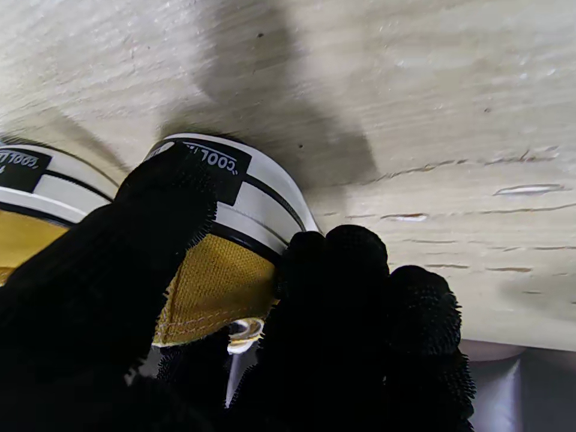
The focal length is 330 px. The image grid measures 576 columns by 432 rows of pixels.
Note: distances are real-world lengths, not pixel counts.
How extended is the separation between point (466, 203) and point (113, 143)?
145 millimetres

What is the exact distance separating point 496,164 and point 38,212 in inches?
6.72

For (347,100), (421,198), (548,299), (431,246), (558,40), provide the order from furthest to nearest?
(548,299)
(431,246)
(421,198)
(347,100)
(558,40)

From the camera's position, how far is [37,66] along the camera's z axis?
0.10 meters

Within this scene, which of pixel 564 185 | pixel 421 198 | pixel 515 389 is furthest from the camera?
pixel 515 389

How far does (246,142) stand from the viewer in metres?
0.12

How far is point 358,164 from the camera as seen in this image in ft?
0.40

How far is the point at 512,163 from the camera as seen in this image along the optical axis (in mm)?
108

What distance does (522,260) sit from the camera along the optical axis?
0.583 ft

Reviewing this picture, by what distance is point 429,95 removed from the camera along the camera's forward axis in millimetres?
87

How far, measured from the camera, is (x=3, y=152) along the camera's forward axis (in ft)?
0.44

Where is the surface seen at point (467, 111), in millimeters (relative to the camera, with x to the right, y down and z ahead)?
(46, -27, 91)

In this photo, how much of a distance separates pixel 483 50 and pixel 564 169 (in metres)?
0.06

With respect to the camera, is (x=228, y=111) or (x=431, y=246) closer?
(x=228, y=111)

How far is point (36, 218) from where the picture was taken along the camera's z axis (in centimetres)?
12.7

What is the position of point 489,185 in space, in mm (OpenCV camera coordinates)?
(69, -10, 121)

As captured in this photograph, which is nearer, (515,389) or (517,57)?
(517,57)

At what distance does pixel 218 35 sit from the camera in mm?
79

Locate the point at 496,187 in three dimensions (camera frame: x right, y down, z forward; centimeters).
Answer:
(7.2, -1.0, 12.1)

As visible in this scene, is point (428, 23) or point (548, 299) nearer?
point (428, 23)

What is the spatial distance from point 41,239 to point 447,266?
21.4 centimetres

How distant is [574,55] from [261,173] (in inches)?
3.45
